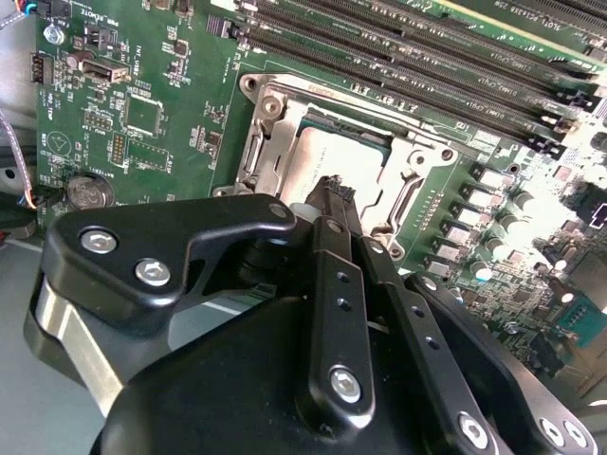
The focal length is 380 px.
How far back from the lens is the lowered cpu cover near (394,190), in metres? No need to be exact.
0.17m
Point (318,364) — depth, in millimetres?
66mm
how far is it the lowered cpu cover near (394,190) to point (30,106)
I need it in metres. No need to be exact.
0.19m
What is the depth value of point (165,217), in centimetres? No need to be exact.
9cm
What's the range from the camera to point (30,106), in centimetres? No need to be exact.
19cm
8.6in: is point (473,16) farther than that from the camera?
No
